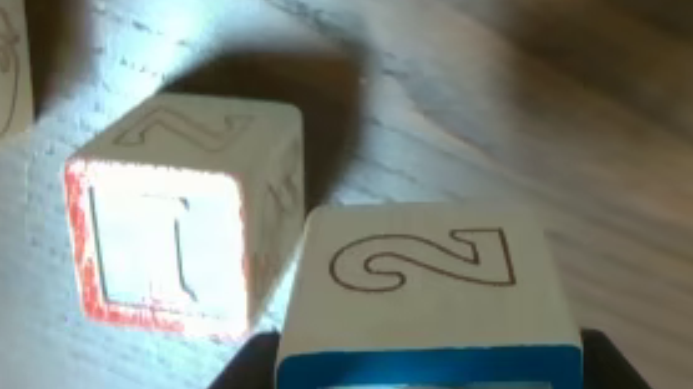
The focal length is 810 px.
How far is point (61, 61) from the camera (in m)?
0.15
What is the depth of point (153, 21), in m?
0.15
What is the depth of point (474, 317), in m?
0.08
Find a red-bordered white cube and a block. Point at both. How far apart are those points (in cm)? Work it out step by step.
Red-bordered white cube: pixel (183, 180), depth ≈ 12.2 cm
Block: pixel (432, 352), depth ≈ 7.7 cm
Gap across the image ≈ 3.9 cm
Depth gap = 12.2 − 7.7 = 4.5 cm
Straight-line distance = √(gap across the image² + depth gap²) = √(3.9² + 4.5²) = 6.0 cm
